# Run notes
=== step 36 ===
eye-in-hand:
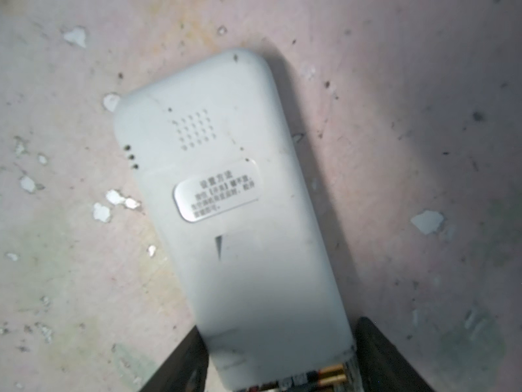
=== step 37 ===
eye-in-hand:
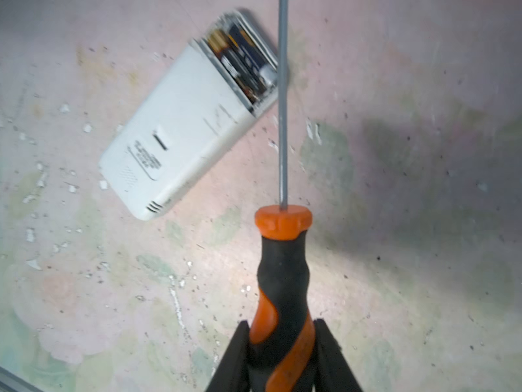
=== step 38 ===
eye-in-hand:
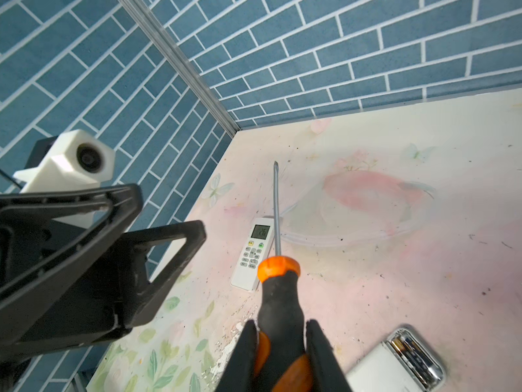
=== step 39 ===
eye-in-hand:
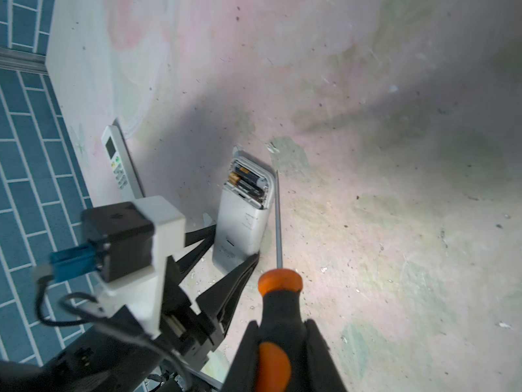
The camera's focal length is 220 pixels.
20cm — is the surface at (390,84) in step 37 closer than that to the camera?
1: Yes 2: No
1
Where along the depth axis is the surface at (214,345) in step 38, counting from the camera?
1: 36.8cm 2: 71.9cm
1
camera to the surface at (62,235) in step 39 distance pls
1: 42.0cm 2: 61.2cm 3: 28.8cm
2
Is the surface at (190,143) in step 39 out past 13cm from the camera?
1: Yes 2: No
1
